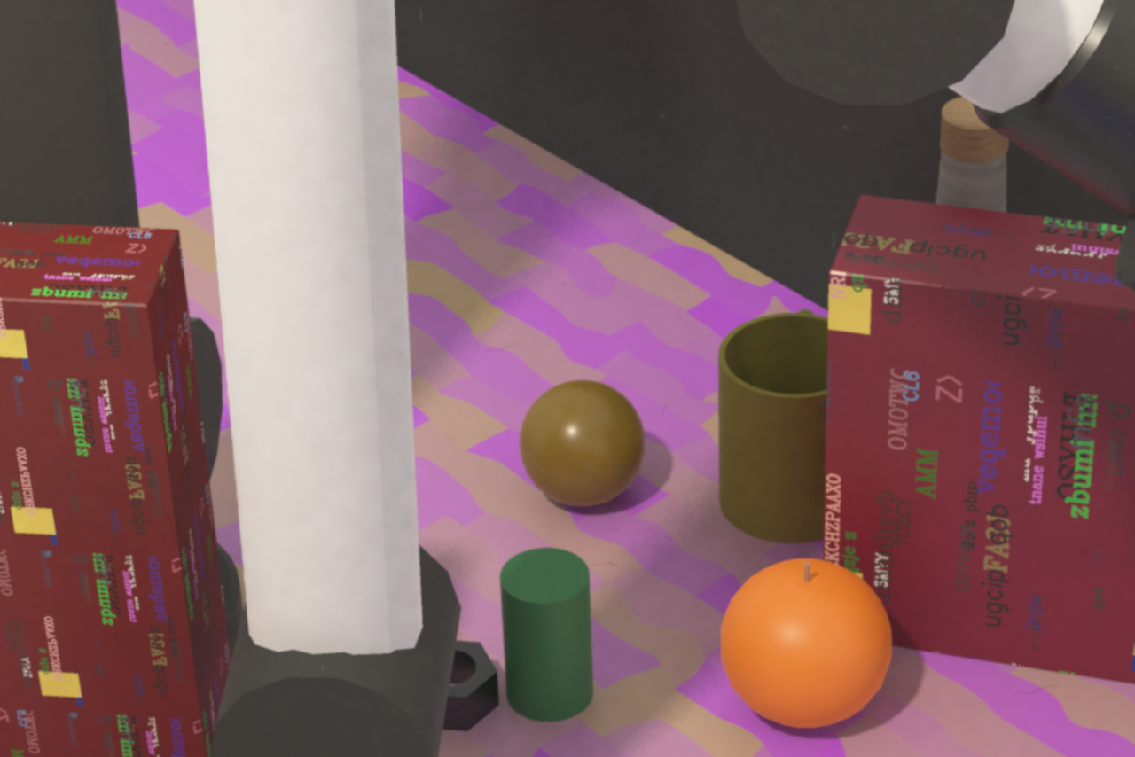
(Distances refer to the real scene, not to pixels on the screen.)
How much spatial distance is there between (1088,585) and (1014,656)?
0.056m

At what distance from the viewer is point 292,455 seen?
1.116 meters

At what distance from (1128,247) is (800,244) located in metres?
0.727

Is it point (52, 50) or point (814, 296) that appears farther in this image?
point (814, 296)

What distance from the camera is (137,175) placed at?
1792 mm

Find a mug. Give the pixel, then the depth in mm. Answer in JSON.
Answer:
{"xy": [774, 426], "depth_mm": 1452}

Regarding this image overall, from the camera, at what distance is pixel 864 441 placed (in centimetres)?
136.3

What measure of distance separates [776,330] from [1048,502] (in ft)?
0.653

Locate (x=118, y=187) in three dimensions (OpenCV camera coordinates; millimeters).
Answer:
(-186, -79, 1284)

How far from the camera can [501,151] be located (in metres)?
1.801

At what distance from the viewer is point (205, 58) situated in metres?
1.040

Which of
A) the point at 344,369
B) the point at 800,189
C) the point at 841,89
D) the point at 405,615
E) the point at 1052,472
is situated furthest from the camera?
the point at 800,189

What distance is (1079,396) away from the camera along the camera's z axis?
131.8cm

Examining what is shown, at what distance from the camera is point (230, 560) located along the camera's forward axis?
144.0 cm

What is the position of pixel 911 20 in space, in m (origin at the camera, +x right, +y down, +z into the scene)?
(0.105, -0.109, 0.946)

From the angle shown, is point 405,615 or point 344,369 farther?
point 405,615

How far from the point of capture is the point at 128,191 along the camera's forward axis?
129.4cm

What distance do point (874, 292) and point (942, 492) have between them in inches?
4.18

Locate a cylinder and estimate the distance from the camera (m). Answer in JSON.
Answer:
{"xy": [547, 634], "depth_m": 1.360}
